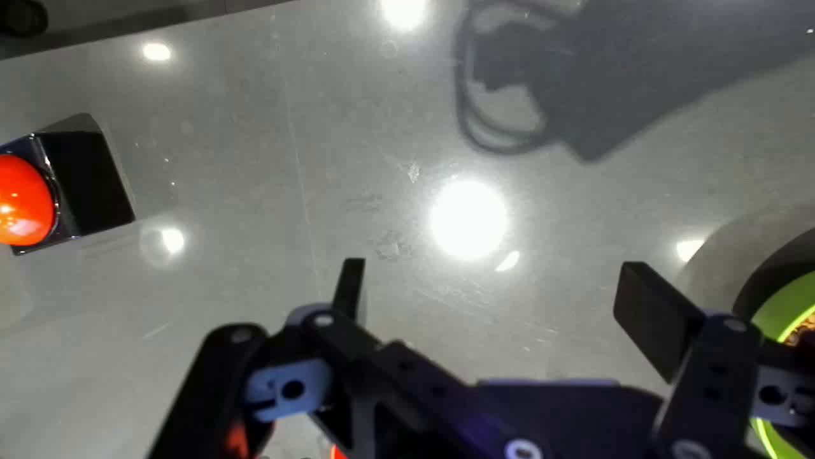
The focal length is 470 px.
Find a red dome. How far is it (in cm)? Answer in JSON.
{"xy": [21, 201], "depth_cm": 45.4}
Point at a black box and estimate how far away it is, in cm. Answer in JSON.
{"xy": [88, 178], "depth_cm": 51.1}
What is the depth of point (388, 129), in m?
0.453
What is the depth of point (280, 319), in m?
0.531
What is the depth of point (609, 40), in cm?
39.2
